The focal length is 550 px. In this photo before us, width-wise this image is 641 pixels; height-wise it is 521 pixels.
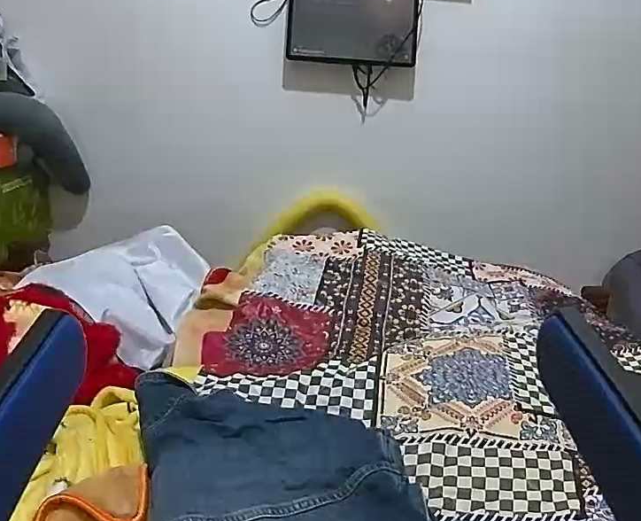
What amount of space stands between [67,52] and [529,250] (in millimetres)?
1792

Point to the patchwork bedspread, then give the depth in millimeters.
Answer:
(495, 385), 658 millimeters

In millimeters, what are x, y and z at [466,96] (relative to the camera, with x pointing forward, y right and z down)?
(1671, 480, -524)

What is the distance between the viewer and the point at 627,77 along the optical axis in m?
1.608

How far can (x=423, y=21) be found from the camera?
159.7 centimetres

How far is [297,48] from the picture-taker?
1.579 metres

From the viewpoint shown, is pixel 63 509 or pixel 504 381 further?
pixel 504 381

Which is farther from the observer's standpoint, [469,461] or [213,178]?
[213,178]

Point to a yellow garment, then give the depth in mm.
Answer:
(89, 440), 510 mm

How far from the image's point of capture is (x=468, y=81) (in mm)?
1653

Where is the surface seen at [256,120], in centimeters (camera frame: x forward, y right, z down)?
(174.1, -21.2, -45.6)

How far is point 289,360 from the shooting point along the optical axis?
2.662 feet

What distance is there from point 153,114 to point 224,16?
0.415 metres

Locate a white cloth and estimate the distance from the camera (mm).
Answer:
(124, 281), 1078 mm

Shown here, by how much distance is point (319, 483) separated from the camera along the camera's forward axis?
45.7 cm

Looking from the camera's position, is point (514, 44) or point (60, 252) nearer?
point (514, 44)

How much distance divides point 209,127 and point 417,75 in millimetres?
712

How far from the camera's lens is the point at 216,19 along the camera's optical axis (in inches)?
64.19

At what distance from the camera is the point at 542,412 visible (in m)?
0.609

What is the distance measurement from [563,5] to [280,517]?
175.1 cm
